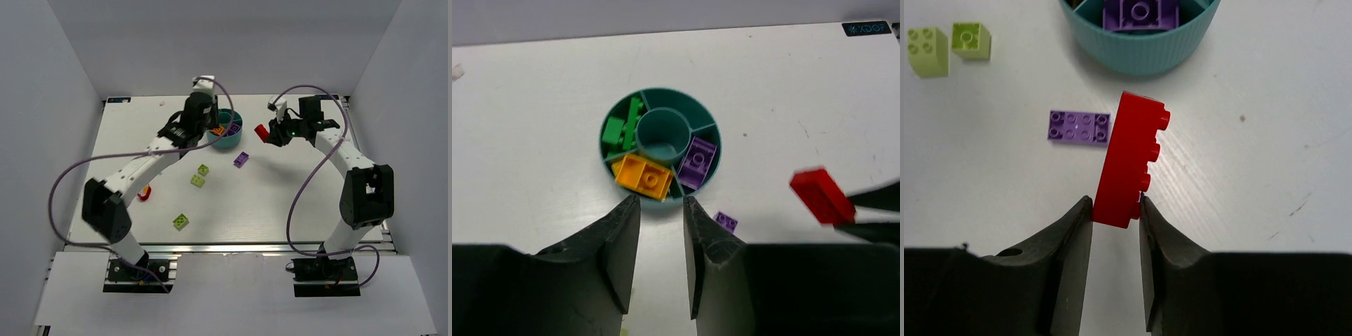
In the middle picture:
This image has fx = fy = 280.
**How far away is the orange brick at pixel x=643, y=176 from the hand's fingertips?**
147 millimetres.

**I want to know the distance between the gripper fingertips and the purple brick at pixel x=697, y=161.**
195 millimetres.

